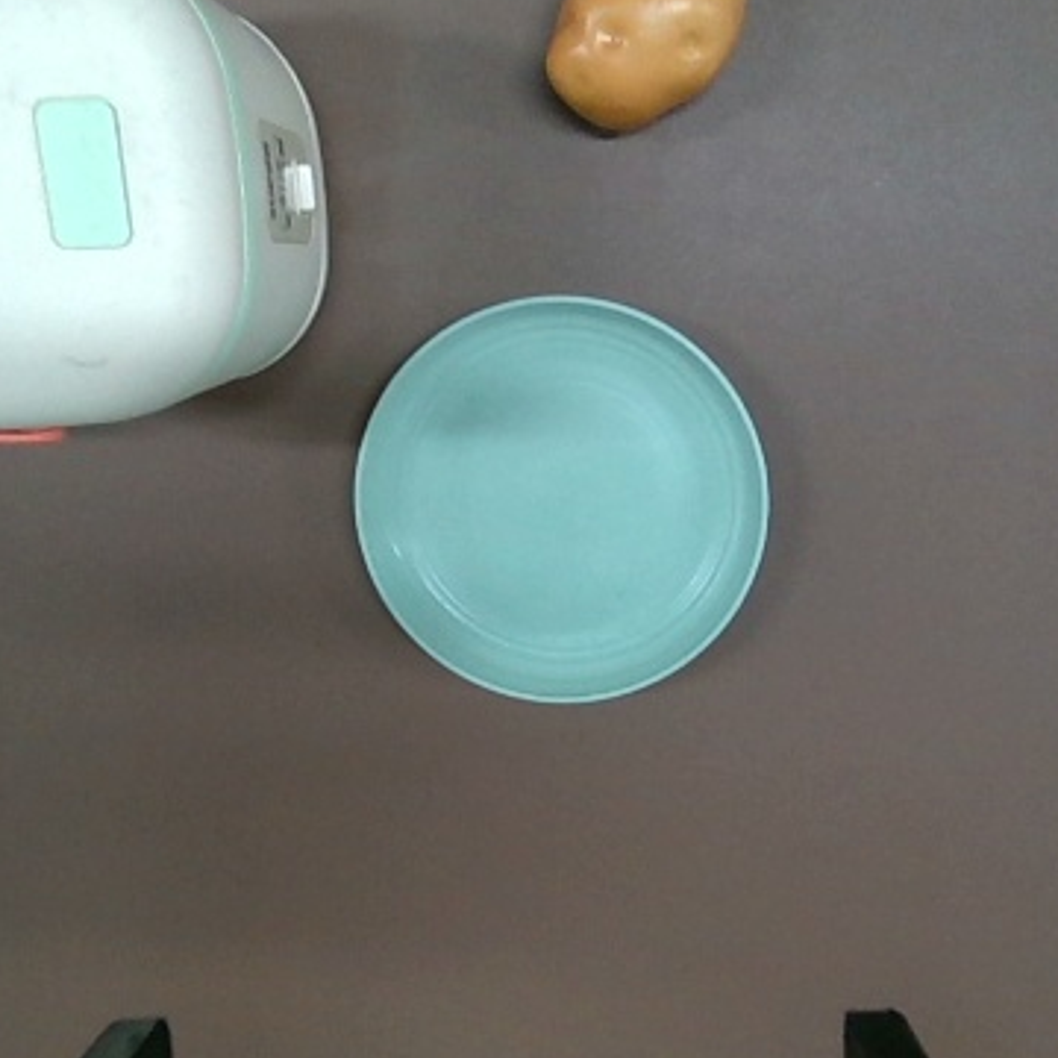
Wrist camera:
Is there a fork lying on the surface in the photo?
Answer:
No, there is no fork on the surface.
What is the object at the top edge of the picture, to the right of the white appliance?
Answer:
It appears to be a potato.
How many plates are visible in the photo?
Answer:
There is one plate visible in the photo.
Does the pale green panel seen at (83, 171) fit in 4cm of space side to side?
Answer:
yes
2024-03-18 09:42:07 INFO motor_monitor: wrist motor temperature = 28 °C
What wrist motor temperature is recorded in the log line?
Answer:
The recorded wrist motor temperature is 28 °C.
